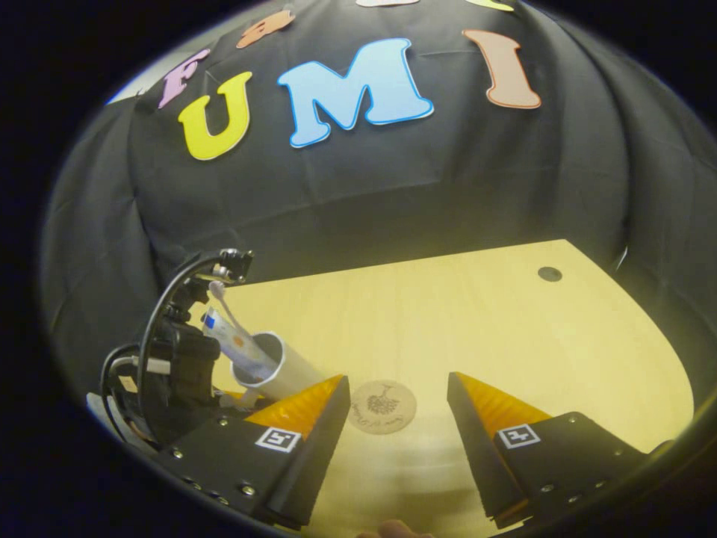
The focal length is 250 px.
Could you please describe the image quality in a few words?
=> Slightly soft, with fisheye distortion and dark edges.
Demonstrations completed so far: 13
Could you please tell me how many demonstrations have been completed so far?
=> 13 demonstrations
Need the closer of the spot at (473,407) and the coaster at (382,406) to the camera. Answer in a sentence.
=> Of the two, the spot at (473,407) and the coaster at (382,406), the one nearest the camera is the spot at (473,407).
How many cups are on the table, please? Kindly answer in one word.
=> One
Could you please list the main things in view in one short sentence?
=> A wooden table holds a white cup with items in it and a round coaster, with gripper fingers, a black device and a dark curtain with colourful letters also in view.
